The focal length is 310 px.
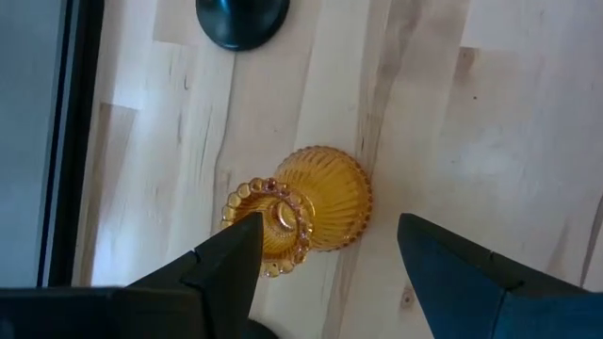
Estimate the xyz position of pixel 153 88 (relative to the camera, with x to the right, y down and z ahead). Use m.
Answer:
(-0.118, -0.066, 0.238)

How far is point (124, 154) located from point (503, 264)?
0.265m

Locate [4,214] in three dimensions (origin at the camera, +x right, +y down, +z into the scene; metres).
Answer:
(-0.472, 0.066, 0.477)

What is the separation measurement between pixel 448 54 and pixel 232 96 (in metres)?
0.143

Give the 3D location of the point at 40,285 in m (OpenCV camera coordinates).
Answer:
(-0.226, 0.098, 0.260)

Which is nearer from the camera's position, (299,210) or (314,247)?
(299,210)

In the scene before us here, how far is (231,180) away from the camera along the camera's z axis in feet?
0.726

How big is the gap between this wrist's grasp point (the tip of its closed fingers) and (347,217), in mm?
68

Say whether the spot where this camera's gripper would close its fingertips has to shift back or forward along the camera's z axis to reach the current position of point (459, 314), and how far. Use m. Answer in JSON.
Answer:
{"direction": "back", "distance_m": 0.037}

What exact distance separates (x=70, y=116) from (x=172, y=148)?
94 millimetres

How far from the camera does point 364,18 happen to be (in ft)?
0.624

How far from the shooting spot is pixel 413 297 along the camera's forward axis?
0.617ft

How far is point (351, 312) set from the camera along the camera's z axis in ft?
0.655

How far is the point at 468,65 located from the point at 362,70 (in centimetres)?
6.1

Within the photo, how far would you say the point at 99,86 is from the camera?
25.3 centimetres

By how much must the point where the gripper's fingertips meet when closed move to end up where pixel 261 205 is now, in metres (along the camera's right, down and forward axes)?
(-0.028, -0.005, 0.016)

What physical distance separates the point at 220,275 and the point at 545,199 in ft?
0.592

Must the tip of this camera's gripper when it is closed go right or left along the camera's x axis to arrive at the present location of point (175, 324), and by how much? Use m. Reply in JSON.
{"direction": "left", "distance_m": 0.031}

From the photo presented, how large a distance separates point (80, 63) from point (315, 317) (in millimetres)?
268

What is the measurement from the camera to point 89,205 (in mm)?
262

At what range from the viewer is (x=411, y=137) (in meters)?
0.185

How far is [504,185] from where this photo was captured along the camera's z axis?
0.172 metres

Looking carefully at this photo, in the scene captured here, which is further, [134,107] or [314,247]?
[134,107]

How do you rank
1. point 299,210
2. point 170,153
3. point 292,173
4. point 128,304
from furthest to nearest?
point 170,153
point 292,173
point 299,210
point 128,304

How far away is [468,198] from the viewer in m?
0.177

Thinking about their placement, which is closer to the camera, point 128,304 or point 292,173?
point 128,304

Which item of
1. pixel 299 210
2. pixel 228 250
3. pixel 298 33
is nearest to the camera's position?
pixel 228 250
